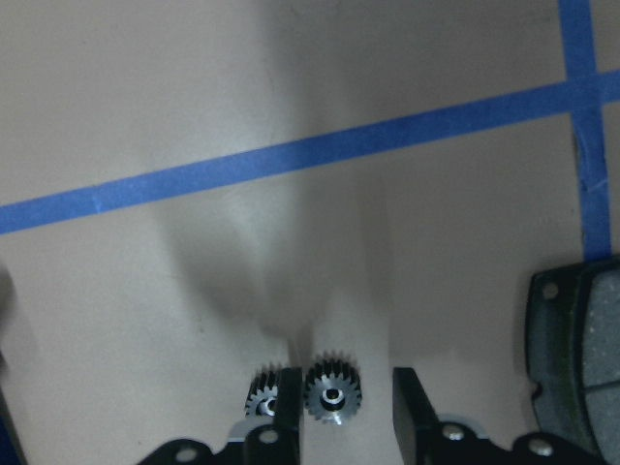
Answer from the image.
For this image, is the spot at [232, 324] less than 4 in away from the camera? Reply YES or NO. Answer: NO.
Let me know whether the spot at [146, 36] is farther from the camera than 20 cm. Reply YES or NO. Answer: NO.
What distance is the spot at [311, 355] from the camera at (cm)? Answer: Around 17.3 cm.
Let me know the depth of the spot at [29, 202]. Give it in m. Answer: Around 0.160 m.
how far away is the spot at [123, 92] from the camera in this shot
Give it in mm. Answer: Around 151 mm.
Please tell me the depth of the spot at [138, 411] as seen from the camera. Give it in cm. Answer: Around 17.9 cm.
